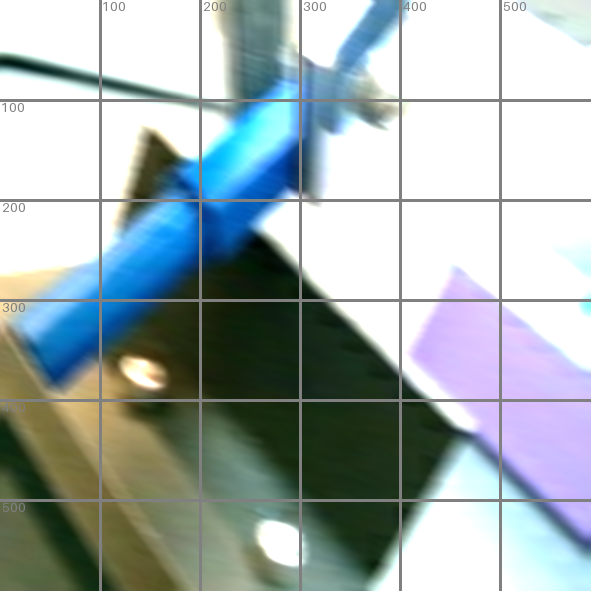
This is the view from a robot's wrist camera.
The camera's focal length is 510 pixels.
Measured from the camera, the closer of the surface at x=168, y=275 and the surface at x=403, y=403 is the surface at x=168, y=275.
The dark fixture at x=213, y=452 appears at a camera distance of 142 mm.
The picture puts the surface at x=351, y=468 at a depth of 142 mm.
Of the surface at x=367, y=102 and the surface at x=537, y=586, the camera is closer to the surface at x=367, y=102.
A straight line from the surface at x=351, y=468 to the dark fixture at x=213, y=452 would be 38 mm long.
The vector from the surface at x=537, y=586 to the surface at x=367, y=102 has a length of 157 mm.
